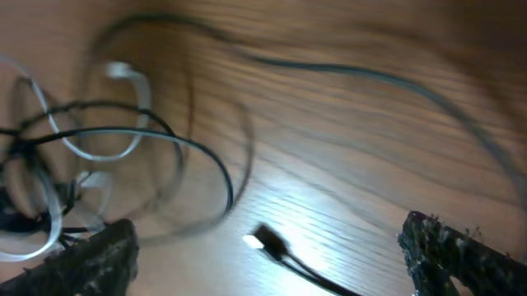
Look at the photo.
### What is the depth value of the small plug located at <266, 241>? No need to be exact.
23 cm, roughly.

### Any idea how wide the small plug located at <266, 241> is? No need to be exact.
Around 2 cm across.

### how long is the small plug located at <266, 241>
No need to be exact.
3 cm end to end.

